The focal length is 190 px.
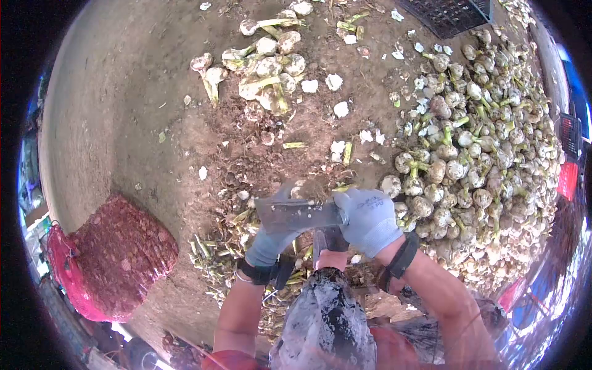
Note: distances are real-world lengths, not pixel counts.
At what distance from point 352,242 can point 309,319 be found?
0.135 m

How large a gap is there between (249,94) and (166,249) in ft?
1.770

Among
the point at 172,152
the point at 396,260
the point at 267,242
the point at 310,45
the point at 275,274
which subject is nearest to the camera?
the point at 396,260

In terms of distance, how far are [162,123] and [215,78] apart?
0.698 ft

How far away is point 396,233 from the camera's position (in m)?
0.273

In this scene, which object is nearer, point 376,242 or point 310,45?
point 376,242

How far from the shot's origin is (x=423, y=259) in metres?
0.248

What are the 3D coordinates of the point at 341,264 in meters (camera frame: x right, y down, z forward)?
(0.079, 0.183, 0.441)

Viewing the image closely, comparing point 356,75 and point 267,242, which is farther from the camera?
point 356,75

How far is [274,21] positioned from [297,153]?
1.127 feet

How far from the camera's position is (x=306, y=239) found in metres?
0.544

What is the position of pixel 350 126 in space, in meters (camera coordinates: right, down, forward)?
(0.100, -0.155, 0.444)

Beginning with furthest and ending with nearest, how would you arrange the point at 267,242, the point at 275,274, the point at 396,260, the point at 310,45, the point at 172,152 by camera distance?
1. the point at 172,152
2. the point at 310,45
3. the point at 275,274
4. the point at 267,242
5. the point at 396,260

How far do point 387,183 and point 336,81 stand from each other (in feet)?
0.936

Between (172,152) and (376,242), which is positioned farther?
(172,152)

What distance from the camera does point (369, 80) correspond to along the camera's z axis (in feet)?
1.314

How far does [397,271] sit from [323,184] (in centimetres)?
29.6

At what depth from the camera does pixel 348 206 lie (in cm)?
27.1

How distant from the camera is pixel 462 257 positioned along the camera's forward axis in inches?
18.01

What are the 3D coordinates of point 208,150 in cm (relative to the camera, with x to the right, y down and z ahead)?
(-26.4, -10.4, 44.1)

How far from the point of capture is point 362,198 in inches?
10.91

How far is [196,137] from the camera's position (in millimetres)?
426

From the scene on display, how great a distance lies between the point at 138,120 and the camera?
376mm
